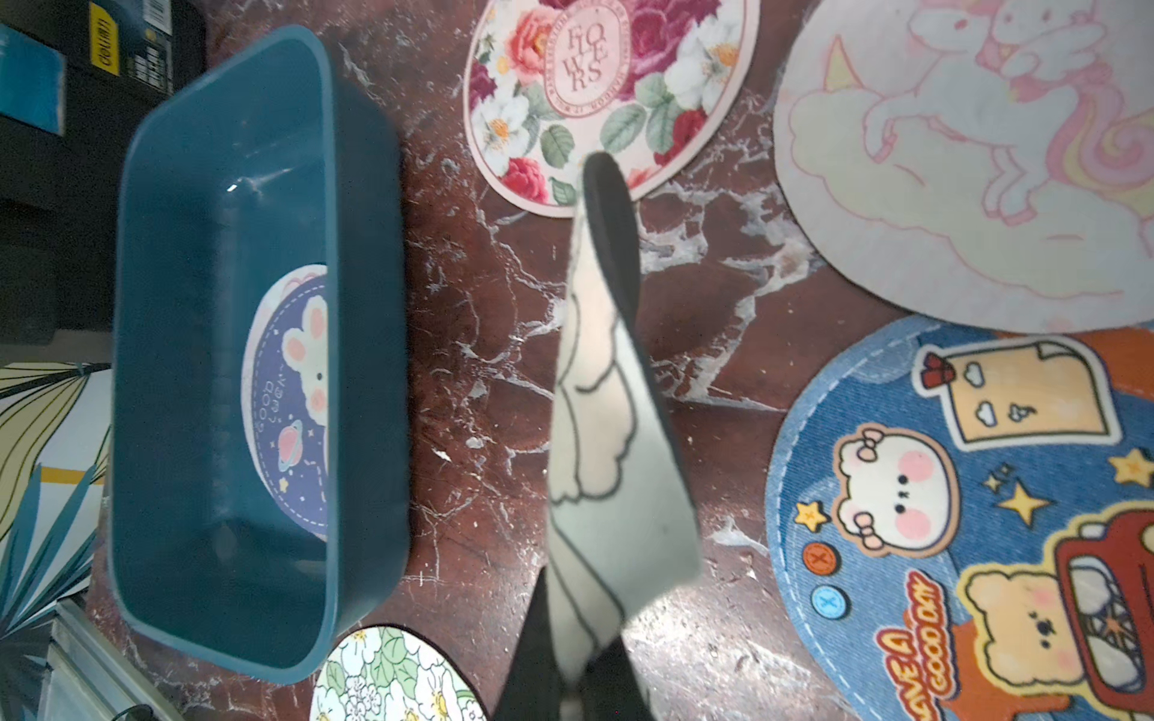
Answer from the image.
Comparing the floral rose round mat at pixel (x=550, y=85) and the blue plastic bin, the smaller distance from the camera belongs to the floral rose round mat.
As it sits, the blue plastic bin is 7 cm tall.
